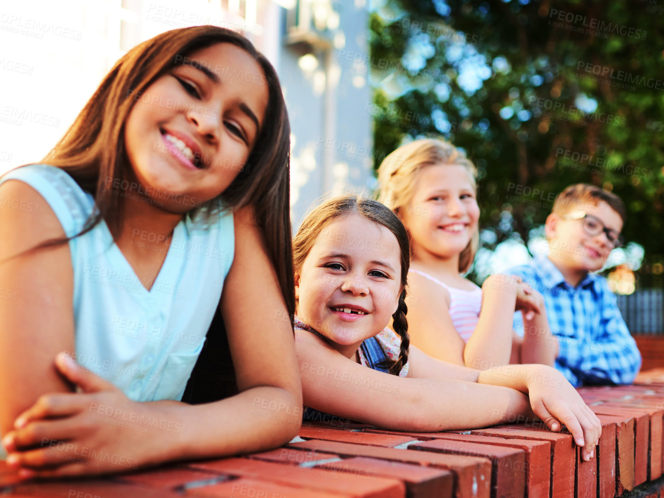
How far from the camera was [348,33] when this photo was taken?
24.0 feet

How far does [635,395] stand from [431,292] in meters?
1.09

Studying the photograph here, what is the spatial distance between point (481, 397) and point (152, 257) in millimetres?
998

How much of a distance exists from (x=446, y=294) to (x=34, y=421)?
6.71ft

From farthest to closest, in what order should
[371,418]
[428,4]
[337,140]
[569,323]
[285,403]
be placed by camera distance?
[428,4] > [337,140] > [569,323] > [371,418] > [285,403]

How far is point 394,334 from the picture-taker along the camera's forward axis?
7.44ft

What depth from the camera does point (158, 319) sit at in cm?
137

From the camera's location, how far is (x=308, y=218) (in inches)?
86.3

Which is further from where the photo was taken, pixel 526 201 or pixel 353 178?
pixel 526 201

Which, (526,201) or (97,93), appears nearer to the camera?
(97,93)

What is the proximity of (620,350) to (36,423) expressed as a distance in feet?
10.7

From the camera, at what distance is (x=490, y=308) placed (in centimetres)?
243

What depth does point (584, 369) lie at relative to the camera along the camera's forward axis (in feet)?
10.6

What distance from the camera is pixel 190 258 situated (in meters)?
1.47

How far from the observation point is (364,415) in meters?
1.64

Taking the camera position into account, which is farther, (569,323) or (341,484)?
(569,323)

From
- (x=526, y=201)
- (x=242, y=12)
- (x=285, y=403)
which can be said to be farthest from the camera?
(x=526, y=201)

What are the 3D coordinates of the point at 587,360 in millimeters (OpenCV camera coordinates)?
(1404, 614, 3248)

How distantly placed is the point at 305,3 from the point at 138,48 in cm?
556

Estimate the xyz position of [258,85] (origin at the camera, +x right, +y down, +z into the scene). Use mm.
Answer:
(-180, -399, 1455)

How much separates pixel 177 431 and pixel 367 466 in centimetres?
37

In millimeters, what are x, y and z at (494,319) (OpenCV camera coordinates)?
(658, 288, 2403)

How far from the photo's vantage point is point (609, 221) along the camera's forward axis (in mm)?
3605
